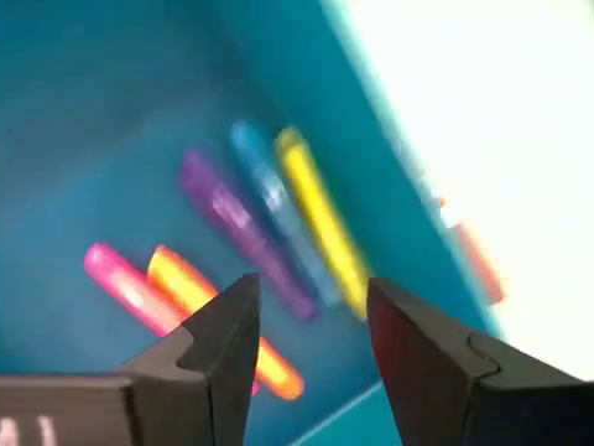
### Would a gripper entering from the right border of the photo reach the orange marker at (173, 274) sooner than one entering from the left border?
no

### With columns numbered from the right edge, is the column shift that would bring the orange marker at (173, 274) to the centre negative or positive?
negative

